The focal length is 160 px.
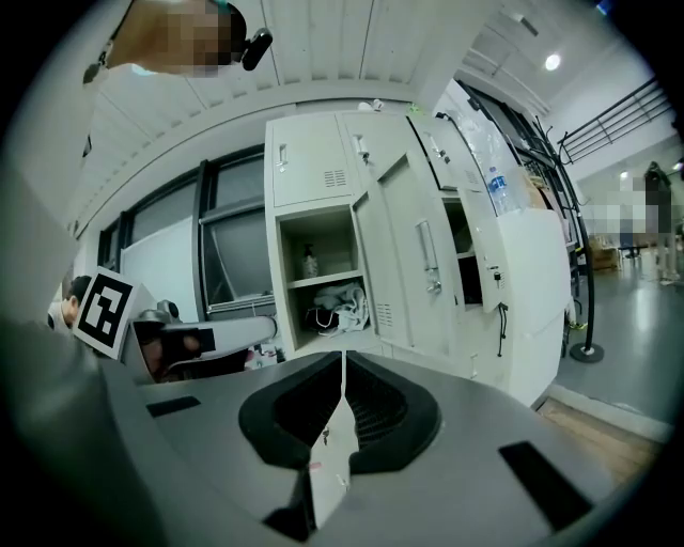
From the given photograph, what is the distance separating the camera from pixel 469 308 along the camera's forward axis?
1.595 feet

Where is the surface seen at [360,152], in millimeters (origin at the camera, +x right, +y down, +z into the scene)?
(65, -433, 497)

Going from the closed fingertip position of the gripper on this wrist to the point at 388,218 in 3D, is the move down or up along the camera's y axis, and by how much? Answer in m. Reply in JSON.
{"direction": "up", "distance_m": 0.178}

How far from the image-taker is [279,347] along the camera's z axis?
1.365 metres

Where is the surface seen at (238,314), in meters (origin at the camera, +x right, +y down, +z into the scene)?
(-0.798, 0.319, 1.102)

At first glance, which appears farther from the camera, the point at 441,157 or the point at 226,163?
the point at 226,163

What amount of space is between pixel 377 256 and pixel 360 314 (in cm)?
26.9

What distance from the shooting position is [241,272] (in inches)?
52.02

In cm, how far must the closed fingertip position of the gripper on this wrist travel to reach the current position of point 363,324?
47.6

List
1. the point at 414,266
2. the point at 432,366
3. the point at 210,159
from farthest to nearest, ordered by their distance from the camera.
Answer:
the point at 210,159 > the point at 432,366 > the point at 414,266

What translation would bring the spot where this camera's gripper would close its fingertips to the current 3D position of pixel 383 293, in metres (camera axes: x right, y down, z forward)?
(0.112, -0.001, 0.305)

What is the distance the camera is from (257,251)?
129.3 cm

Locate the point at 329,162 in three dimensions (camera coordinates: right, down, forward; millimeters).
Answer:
(-44, -378, 490)

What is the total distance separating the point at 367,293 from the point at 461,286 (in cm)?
32.8

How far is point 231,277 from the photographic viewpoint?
1.325m

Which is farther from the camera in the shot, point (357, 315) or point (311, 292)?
point (311, 292)

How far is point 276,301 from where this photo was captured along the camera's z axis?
1.469ft

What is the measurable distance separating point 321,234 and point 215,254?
3.770 feet

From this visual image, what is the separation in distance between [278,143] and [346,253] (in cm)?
59.6

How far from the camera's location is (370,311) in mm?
457

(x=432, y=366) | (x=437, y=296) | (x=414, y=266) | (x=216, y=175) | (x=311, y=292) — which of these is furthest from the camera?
(x=216, y=175)

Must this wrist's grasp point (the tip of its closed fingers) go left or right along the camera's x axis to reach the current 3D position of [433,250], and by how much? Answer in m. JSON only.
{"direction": "right", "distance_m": 0.168}

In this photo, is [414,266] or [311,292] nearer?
[414,266]

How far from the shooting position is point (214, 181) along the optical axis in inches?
50.78

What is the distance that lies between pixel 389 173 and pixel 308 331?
0.595 m

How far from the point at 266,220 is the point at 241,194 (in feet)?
4.247

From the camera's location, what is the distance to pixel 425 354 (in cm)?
28.7
